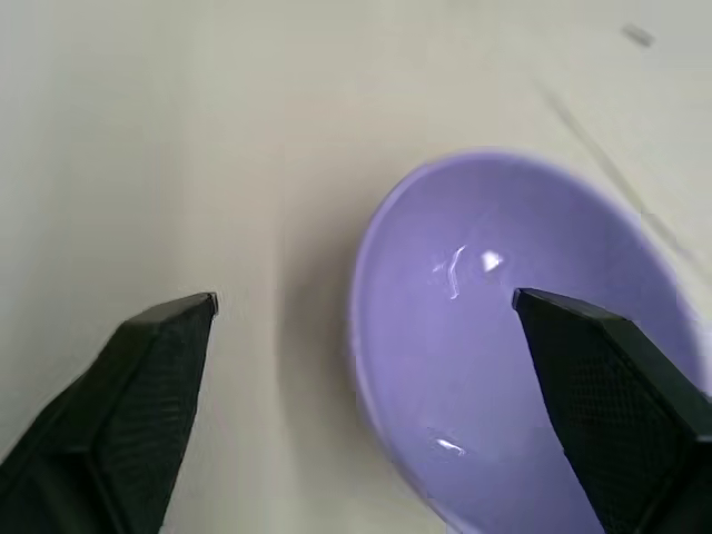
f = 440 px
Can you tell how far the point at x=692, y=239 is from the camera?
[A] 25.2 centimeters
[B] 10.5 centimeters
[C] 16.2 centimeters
[A]
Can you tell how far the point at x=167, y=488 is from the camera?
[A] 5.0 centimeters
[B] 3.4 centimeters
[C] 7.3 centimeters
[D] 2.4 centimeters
[C]
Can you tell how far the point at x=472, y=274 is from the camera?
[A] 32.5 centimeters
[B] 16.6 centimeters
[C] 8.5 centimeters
[B]
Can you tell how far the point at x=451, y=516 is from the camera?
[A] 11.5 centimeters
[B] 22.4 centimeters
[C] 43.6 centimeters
[A]
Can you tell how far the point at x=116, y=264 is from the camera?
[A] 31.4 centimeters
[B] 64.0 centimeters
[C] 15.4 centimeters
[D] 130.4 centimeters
[C]
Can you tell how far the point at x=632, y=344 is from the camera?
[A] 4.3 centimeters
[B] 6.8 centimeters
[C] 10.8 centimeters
[B]
